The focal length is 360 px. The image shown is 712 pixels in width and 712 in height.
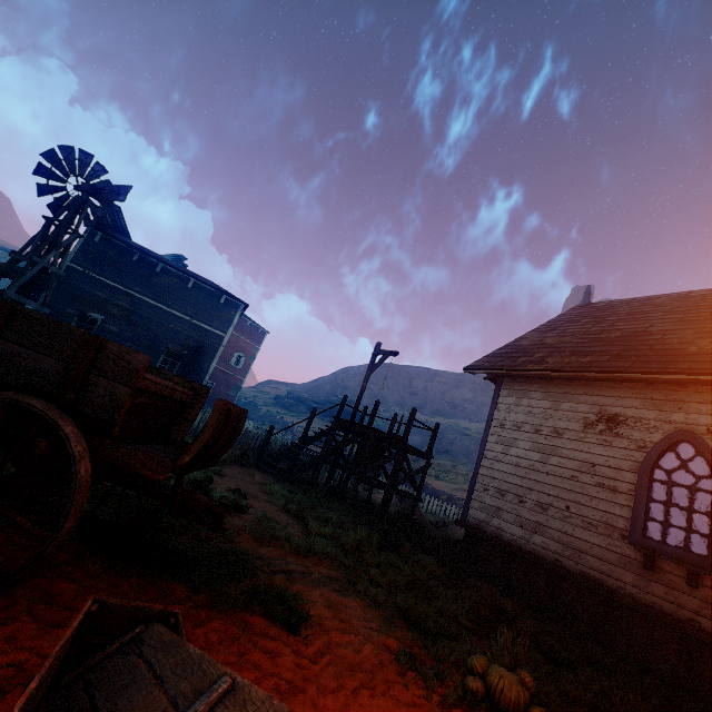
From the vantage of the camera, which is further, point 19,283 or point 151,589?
point 19,283

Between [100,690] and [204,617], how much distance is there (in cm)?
123

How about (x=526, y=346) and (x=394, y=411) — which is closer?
(x=526, y=346)

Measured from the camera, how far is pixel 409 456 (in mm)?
39406

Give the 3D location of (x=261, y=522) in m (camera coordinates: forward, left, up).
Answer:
(5.72, 1.51, -2.67)

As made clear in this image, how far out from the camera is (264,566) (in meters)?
4.04

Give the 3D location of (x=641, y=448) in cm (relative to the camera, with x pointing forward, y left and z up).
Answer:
(686, -550, -179)

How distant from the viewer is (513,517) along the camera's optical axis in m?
8.08

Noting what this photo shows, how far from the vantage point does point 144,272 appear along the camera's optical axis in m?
18.2

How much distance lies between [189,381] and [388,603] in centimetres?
362

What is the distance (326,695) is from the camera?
236 cm

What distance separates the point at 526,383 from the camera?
366 inches

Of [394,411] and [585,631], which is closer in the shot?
[585,631]

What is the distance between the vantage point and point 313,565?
186 inches

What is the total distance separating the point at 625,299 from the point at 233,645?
618 inches

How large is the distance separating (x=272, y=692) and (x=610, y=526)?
7053 mm

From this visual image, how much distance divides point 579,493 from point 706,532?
9988 millimetres

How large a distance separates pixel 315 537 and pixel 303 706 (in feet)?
11.5

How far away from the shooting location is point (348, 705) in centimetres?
237

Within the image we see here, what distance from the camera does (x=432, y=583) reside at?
19.0 ft

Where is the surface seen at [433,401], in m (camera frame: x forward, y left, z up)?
(72.75, -15.80, -9.21)

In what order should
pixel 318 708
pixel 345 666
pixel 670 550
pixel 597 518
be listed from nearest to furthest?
pixel 318 708
pixel 345 666
pixel 670 550
pixel 597 518

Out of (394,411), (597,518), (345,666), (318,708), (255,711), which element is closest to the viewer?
(255,711)
